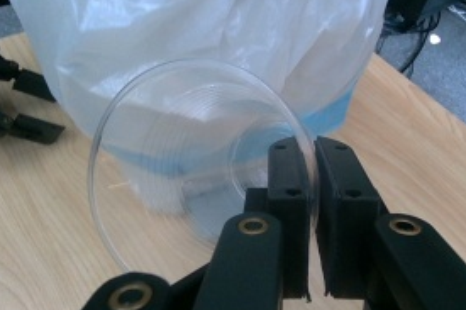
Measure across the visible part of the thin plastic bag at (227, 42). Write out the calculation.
Physical size ~ 16.2 cm
Edges: (31, 42), (375, 42)
Size in the image = 375 - 31 = 344 px
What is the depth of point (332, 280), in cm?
8.3
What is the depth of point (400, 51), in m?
1.514
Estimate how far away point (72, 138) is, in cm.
35.5
